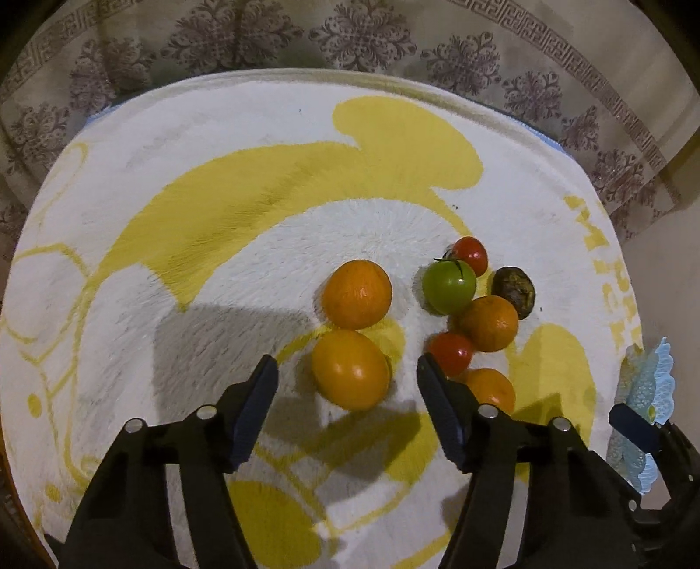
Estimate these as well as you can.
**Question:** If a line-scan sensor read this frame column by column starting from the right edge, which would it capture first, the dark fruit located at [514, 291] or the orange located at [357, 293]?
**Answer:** The dark fruit.

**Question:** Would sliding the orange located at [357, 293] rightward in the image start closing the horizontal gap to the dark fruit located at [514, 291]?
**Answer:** Yes.

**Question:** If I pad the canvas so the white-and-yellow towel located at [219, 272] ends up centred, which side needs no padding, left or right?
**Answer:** Right.

